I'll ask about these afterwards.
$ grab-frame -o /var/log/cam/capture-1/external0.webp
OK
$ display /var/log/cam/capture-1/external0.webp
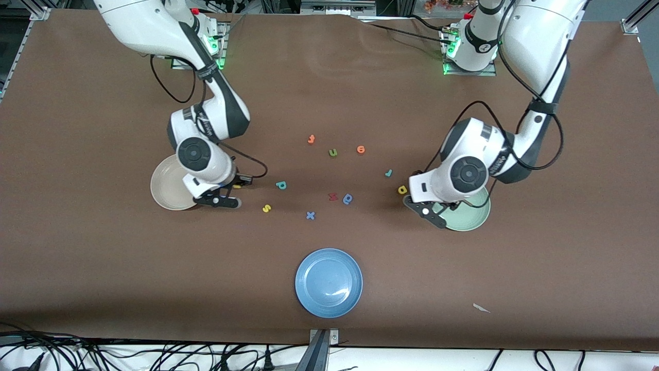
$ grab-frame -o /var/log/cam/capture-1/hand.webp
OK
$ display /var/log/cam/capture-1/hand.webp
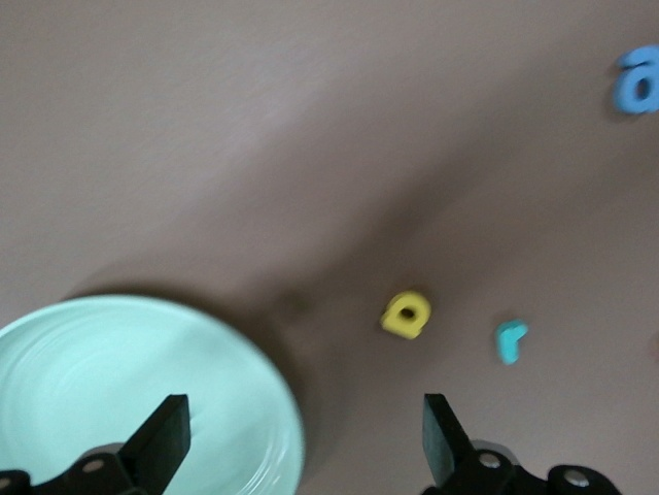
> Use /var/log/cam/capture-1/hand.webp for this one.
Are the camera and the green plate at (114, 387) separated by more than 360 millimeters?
No.
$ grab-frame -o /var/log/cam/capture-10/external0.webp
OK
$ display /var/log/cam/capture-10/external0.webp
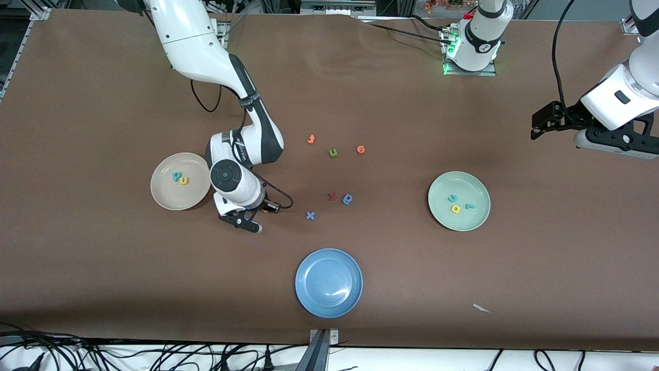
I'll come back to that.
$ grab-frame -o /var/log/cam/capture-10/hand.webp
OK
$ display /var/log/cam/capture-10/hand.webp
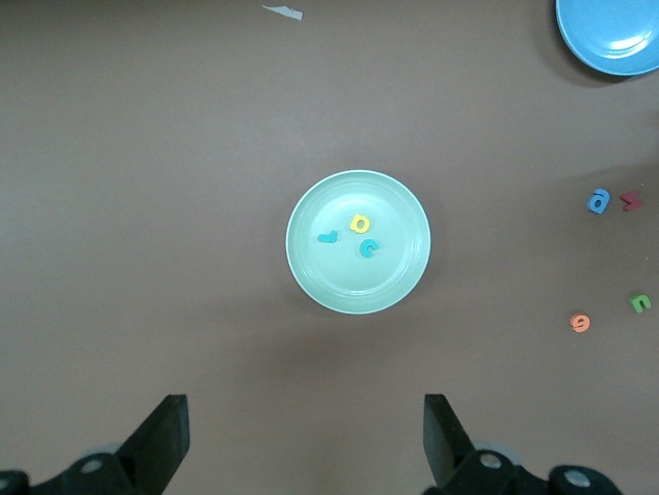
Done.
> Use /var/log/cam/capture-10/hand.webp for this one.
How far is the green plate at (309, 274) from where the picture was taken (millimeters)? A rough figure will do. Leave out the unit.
559
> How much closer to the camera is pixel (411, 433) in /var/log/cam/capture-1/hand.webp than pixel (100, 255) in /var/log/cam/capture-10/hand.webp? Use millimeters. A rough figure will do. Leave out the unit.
289
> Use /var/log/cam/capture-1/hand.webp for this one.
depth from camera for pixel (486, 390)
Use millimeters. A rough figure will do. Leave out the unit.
267
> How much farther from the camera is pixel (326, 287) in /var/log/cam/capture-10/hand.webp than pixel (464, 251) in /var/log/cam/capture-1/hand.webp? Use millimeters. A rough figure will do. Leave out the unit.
325
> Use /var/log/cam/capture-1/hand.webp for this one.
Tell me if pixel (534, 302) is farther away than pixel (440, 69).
Yes.
